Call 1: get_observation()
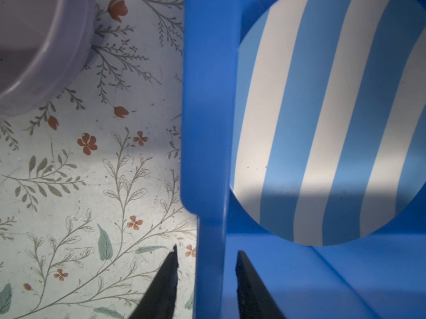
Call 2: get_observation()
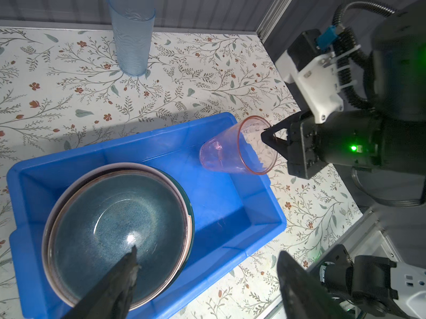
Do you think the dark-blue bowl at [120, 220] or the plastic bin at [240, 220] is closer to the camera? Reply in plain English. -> Of the dark-blue bowl at [120, 220] and the plastic bin at [240, 220], nearest the camera position is the dark-blue bowl.
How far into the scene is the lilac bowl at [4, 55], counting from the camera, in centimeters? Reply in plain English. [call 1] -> Measured from the camera, the lilac bowl at [4, 55] is 13.0cm away.
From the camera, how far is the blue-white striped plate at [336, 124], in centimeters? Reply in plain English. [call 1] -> Seen from the camera, the blue-white striped plate at [336, 124] lies at a depth of 15.7cm.
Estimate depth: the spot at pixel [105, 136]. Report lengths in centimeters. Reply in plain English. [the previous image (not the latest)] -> The distance from the camera to the spot at pixel [105, 136] comes out to 15.3cm.
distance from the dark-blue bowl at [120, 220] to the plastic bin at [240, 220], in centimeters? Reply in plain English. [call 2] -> The vector from the dark-blue bowl at [120, 220] to the plastic bin at [240, 220] has a length of 25.3cm.
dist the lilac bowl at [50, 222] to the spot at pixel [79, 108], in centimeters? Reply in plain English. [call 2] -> Going straight from the lilac bowl at [50, 222] to the spot at pixel [79, 108] covers 27.0cm.
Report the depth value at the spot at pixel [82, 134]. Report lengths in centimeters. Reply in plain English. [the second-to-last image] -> The estimated depth of the spot at pixel [82, 134] from the camera is 15.1cm.
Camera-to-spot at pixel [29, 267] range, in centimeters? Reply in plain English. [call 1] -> The photo places the spot at pixel [29, 267] at a depth of 16.3cm.
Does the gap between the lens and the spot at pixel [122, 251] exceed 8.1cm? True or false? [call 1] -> true
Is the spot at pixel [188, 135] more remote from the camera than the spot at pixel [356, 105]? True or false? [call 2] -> true
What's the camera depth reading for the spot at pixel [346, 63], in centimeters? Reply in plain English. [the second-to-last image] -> The range from the camera to the spot at pixel [346, 63] is 14.8cm.
